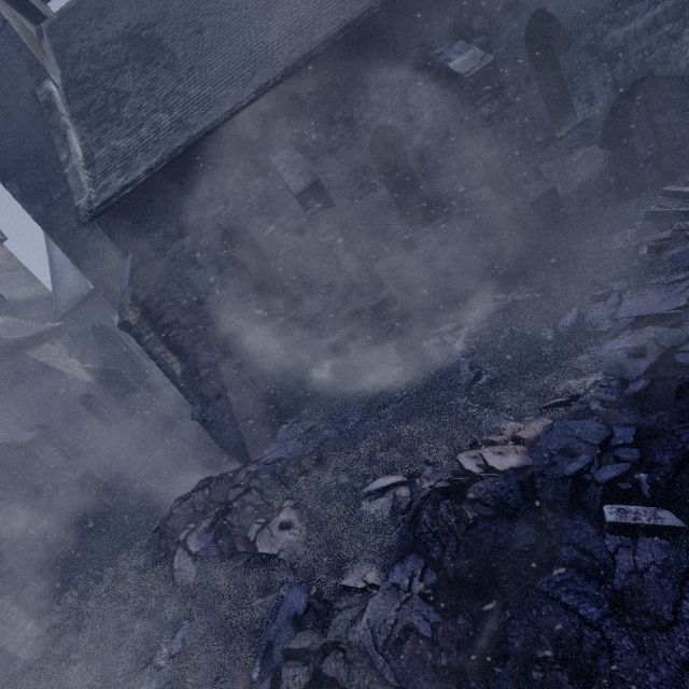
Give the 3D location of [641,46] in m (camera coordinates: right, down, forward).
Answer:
(5.70, -5.72, 6.62)

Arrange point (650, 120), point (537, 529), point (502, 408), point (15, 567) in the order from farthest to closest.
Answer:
1. point (15, 567)
2. point (650, 120)
3. point (502, 408)
4. point (537, 529)

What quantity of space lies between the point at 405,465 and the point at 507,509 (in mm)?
2224

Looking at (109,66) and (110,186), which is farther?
(109,66)

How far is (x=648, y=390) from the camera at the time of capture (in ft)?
14.4

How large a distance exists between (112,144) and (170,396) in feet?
42.8

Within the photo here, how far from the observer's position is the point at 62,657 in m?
6.73

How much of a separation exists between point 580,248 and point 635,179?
3.12 m

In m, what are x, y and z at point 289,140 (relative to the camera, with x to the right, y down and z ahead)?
(-1.27, -4.68, 7.91)

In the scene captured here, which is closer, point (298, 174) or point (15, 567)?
point (298, 174)

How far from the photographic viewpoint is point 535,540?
11.1ft

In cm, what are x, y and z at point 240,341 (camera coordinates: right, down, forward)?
(-280, -7, 927)

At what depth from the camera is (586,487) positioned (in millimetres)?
3744

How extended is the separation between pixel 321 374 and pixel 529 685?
24.8ft

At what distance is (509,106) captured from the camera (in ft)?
24.1

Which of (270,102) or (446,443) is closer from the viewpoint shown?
(446,443)

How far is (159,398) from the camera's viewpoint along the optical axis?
18203mm

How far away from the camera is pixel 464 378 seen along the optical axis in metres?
7.05

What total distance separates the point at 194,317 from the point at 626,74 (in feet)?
36.2

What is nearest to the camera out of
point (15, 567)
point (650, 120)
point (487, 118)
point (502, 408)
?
point (502, 408)

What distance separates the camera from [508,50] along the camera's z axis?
26.2 feet

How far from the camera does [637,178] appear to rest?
29.7 ft

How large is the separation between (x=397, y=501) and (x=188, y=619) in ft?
14.4
